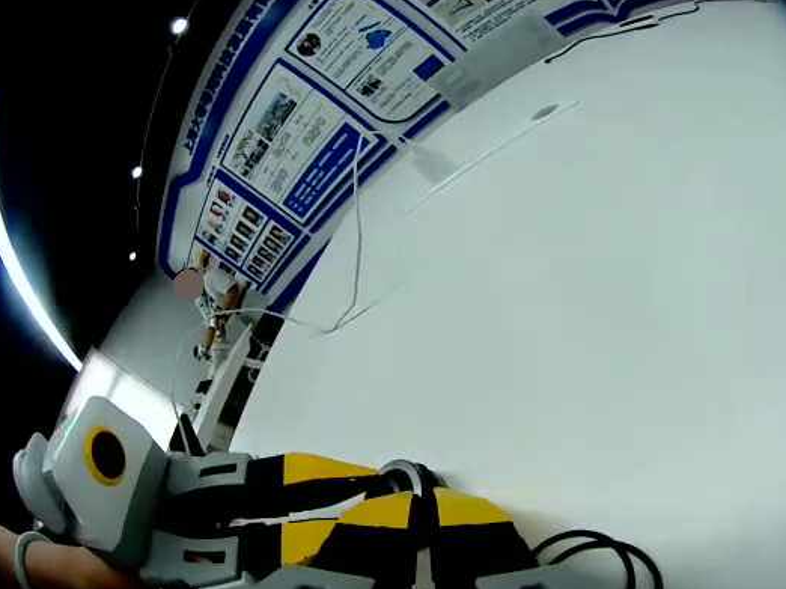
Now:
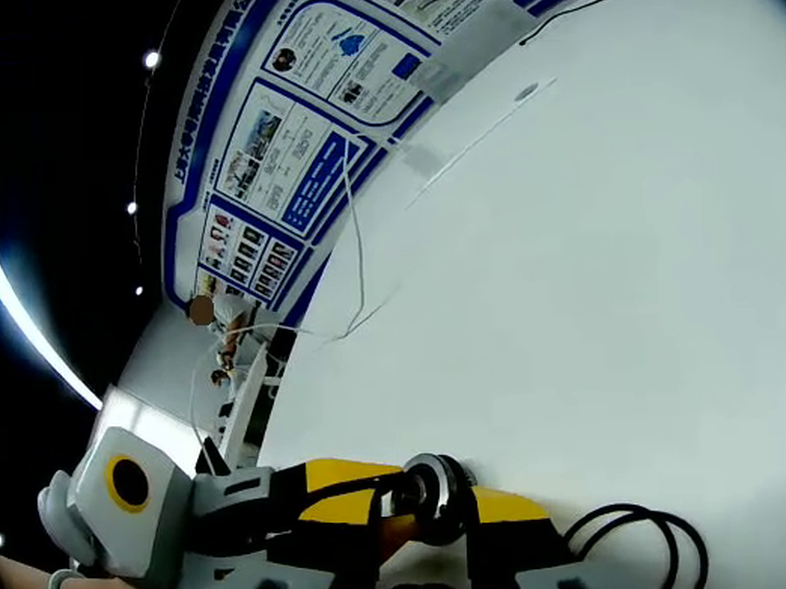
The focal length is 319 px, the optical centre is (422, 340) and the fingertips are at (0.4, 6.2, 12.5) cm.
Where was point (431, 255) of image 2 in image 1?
[430, 262]
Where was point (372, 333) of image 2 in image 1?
[361, 331]
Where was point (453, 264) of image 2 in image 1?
[452, 275]
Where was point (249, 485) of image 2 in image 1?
[225, 470]
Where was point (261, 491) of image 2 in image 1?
[237, 478]
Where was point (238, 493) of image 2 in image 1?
[213, 476]
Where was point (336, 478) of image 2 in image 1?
[313, 473]
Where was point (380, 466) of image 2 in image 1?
[357, 467]
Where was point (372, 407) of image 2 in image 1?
[354, 406]
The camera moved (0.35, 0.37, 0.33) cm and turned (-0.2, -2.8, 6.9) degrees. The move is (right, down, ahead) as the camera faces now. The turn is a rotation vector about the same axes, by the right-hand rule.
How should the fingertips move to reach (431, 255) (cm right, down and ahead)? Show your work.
Same point in image 1: (430, 262)
Lens distortion: small
With the camera's turn undone = (430, 262) rotated by (0.2, 2.8, -6.9) degrees = (436, 259)
Shift in x = 436 − 431 = 5 px, too small to triangulate
Depth by eye ≈ 28.7 cm
Right of the camera ≈ 0.8 cm
Down from the camera ≈ -7.9 cm
From the fingertips = (right, down, depth) − fingertips = (0.8, -7.9, 28.7) − (0.4, 6.2, 12.5) = (0.4, -14.1, 16.2) cm
Would closing now pinch that exact spot? no
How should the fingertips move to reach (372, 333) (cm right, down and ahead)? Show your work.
Same point in image 1: (361, 331)
Lens distortion: small
With the camera's turn undone = (361, 331) rotated by (0.2, 2.8, -6.9) degrees = (376, 336)
Shift in x = 376 − 372 = 4 px, too small to triangulate
Depth by eye ≈ 31.9 cm
Right of the camera = (x − centre x) × depth ÷ focal length = (372 − 422) × 31.9 ÷ 319 = -5.0 cm
Down from the camera = (y − centre y) × depth ÷ focal length = (333 − 340) × 31.9 ÷ 319 = -0.7 cm
From the fingertips = (right, down, depth) − fingertips = (-5.0, -0.7, 31.9) − (0.4, 6.2, 12.5) = (-5.4, -6.9, 19.4) cm
Would closing now pinch that exact spot? no
